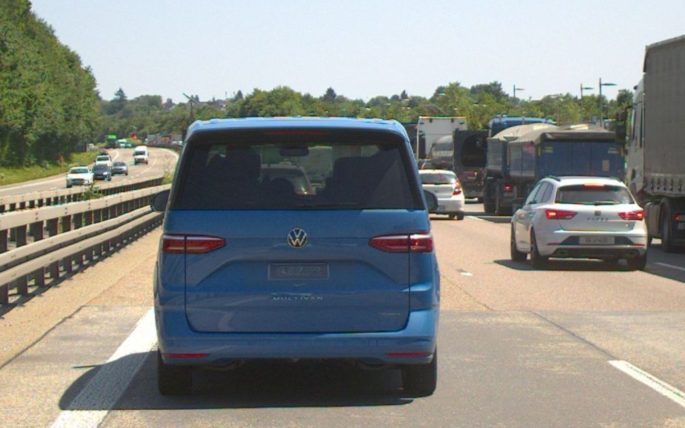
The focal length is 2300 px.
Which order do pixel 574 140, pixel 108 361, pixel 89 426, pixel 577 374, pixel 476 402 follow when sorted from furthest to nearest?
1. pixel 574 140
2. pixel 108 361
3. pixel 577 374
4. pixel 476 402
5. pixel 89 426

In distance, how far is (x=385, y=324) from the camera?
14423 millimetres

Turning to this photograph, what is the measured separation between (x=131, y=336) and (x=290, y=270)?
6.42m

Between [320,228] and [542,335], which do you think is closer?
[320,228]

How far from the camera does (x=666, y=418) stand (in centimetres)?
1408

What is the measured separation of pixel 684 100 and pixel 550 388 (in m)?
27.7

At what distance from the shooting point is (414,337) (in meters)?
14.4

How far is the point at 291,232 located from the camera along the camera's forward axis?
14.4 metres

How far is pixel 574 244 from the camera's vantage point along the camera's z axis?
34.3 meters

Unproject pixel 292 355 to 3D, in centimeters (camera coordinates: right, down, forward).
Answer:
(-31, 87, 1429)

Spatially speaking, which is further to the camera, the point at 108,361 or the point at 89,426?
the point at 108,361

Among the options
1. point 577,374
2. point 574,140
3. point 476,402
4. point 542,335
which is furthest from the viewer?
point 574,140

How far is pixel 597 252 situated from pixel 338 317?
2052 centimetres

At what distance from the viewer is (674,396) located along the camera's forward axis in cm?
1547

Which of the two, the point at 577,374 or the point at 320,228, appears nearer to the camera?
the point at 320,228

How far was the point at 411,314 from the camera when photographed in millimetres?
14451

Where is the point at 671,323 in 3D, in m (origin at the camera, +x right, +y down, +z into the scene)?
(3.23, 1.07, 22.52)

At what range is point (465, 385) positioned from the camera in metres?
16.0

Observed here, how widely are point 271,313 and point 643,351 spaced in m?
5.71

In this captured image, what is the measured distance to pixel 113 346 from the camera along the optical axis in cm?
1974

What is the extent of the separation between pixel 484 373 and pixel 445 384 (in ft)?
7.80

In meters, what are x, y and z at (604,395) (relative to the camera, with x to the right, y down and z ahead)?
(1.76, 1.21, 15.42)

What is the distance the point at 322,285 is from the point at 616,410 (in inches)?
79.3
